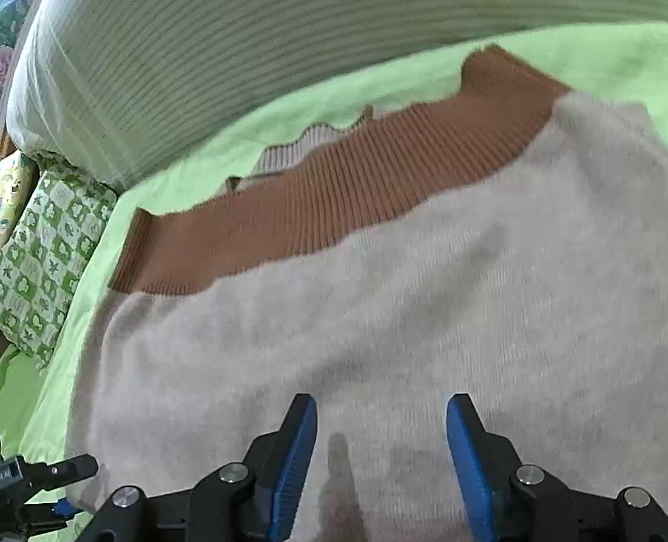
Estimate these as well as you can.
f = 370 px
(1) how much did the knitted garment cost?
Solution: i can't tell its price from a photo.
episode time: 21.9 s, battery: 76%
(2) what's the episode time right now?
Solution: 21.9 s
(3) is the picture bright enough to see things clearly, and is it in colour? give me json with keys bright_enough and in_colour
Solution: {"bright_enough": true, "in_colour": true}
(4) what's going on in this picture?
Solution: a gripper with black and blue fingers is over a greyish knitted garment with a brown ribbed edge, lying on a light green sheet with pillows nearby.
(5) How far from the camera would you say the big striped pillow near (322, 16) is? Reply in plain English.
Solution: Seen from the camera, the big striped pillow near (322, 16) lies at a depth of 264 mm.
